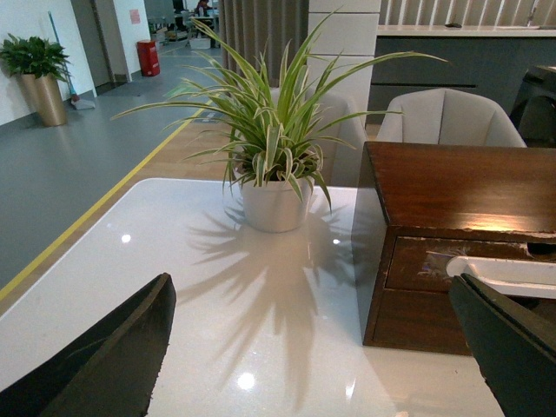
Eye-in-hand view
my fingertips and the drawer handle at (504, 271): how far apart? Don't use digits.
three hundred sixty-eight millimetres

